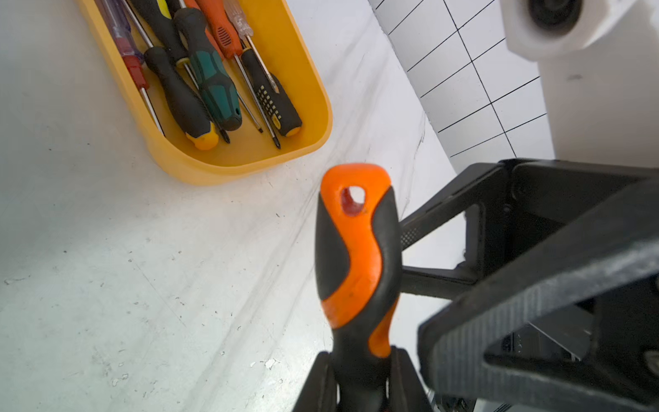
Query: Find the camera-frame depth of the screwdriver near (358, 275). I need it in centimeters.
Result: It's roughly 7.0 centimeters from the lens.
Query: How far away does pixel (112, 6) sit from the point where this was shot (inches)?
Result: I'd say 8.9 inches.
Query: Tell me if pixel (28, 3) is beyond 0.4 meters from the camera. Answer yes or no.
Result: no
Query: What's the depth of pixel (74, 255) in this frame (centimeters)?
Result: 20.4 centimeters, roughly.
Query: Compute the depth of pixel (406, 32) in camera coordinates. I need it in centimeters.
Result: Approximately 56.5 centimeters.
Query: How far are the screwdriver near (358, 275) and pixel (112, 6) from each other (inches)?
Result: That's roughly 11.0 inches.
